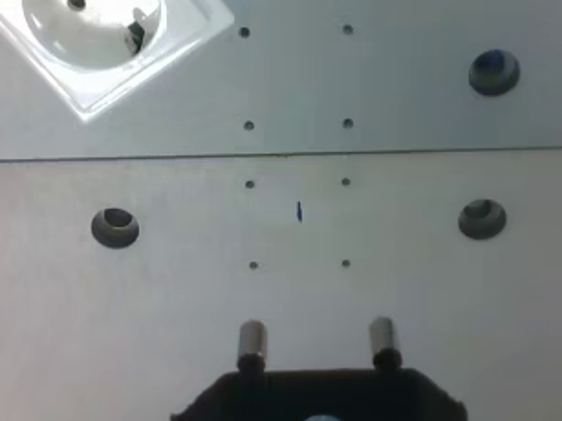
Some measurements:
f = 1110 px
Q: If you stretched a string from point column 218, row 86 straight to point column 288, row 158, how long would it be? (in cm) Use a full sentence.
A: The direct distance between point column 218, row 86 and point column 288, row 158 works out to 3.7 cm.
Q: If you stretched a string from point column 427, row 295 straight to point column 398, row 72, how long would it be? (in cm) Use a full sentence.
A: The direct distance between point column 427, row 295 and point column 398, row 72 works out to 9.3 cm.
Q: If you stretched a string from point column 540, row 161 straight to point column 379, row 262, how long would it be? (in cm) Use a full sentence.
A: The direct distance between point column 540, row 161 and point column 379, row 262 works out to 7.0 cm.
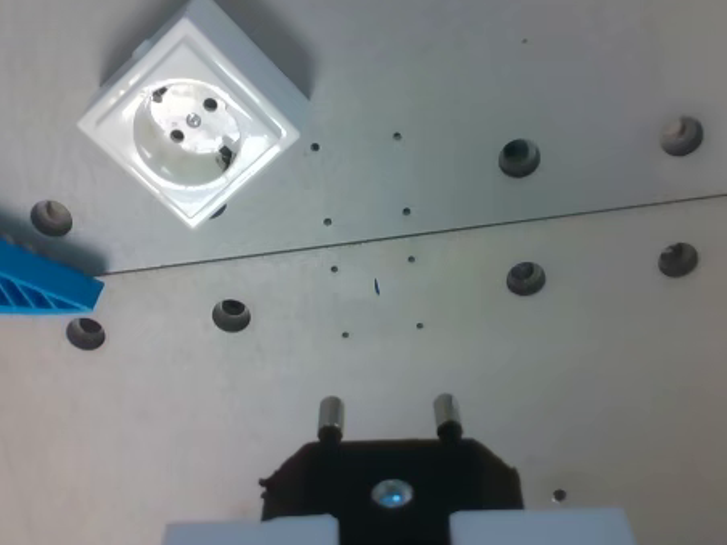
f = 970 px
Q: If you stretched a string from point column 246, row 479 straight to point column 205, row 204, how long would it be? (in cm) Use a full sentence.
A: The direct distance between point column 246, row 479 and point column 205, row 204 works out to 17.5 cm.
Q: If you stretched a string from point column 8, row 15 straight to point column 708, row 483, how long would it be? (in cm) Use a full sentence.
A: The direct distance between point column 8, row 15 and point column 708, row 483 works out to 39.1 cm.
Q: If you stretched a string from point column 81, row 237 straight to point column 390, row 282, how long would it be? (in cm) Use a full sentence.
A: The direct distance between point column 81, row 237 and point column 390, row 282 works out to 13.6 cm.
